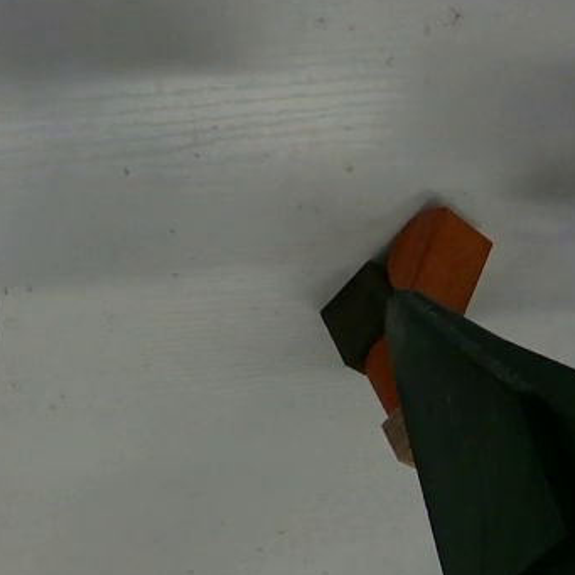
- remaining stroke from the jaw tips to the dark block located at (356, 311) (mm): 56
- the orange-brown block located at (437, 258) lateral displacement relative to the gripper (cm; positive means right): 8.6
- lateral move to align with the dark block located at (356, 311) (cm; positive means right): 5.9
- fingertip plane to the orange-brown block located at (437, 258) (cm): 6.5
